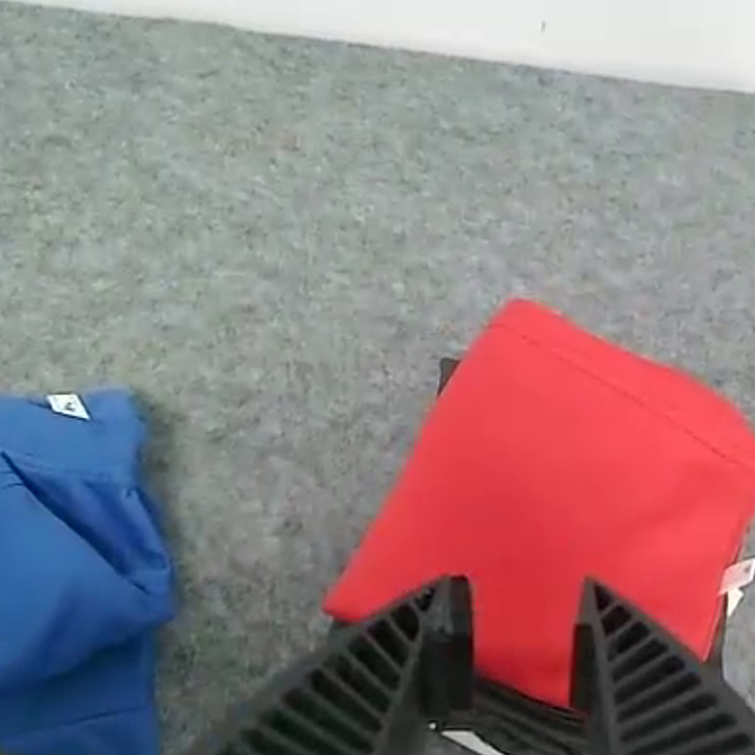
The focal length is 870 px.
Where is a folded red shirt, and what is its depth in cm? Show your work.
Position in the image: (553, 482)
Edge pixels: (415, 450), (718, 593)
Span in pixels = √((718 − 415)² + (593 − 450)²) = 335 px
Actual span ≈ 13.4 cm
Distance = focal length × actual span ÷ span in pixels = 870 × 13.4 ÷ 335 = 34.8 cm
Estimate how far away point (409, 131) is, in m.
0.50
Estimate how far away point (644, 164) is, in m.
0.55
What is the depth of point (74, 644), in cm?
31.2
